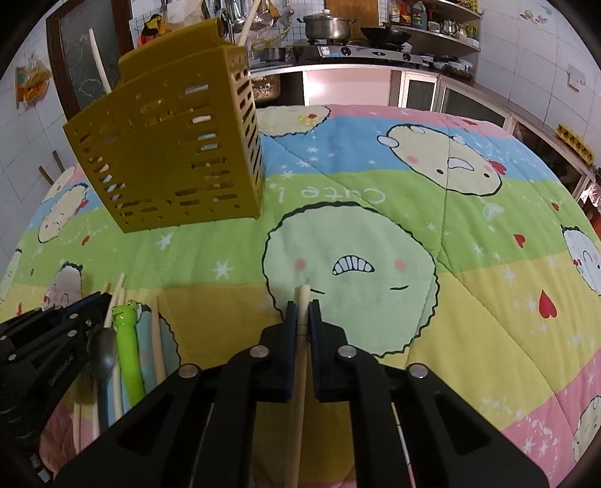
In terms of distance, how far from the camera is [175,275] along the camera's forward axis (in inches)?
5.75

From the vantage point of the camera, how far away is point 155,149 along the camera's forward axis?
12.5 centimetres

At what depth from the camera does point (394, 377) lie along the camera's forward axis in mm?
68

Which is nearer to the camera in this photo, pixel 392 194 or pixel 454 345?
pixel 454 345

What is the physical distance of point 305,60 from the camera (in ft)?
2.907

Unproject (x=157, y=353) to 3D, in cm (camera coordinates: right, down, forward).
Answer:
(-8.6, 6.4, 10.8)

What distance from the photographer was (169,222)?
6.94 inches

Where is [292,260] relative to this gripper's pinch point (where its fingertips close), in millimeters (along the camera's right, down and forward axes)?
(-6, -28, 16)

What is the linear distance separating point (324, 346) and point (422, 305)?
0.235 ft

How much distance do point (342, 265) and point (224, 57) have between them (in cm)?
14.2

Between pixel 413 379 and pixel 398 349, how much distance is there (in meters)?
0.050

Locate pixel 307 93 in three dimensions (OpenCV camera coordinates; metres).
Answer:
(0.026, -0.687, 0.879)

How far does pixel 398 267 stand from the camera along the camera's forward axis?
0.450 feet

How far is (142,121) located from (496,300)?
261 millimetres

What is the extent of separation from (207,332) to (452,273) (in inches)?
6.21

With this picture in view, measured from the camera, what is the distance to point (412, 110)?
29.7 cm

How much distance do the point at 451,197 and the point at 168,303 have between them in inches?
9.42

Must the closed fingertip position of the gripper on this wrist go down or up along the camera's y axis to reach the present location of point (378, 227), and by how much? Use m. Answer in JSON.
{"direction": "up", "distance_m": 0.050}

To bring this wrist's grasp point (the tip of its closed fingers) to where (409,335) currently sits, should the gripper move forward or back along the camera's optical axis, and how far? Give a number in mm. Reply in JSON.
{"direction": "back", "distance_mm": 18}

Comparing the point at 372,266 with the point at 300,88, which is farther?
the point at 300,88

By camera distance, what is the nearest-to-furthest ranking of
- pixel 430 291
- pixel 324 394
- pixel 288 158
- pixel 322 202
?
pixel 324 394, pixel 430 291, pixel 322 202, pixel 288 158

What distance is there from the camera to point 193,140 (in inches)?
4.96

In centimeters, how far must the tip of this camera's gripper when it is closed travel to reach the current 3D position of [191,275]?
7.9

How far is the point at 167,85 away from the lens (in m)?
0.094

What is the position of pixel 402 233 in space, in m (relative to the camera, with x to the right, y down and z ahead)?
(0.072, -0.009, 0.154)

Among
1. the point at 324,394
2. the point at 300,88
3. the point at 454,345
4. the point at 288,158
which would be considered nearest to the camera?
the point at 324,394

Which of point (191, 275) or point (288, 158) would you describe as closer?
point (191, 275)
